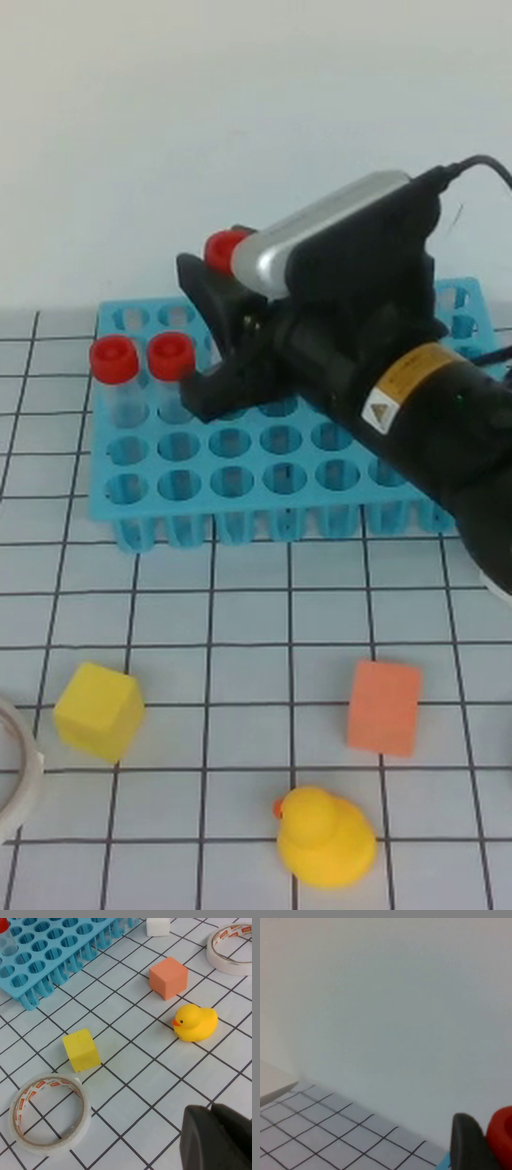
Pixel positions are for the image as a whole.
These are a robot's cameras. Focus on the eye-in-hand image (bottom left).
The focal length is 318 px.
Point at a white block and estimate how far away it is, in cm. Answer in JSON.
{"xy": [158, 926], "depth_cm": 50.5}
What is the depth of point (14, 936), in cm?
52.9
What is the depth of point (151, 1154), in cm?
32.1
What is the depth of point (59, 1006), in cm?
46.9
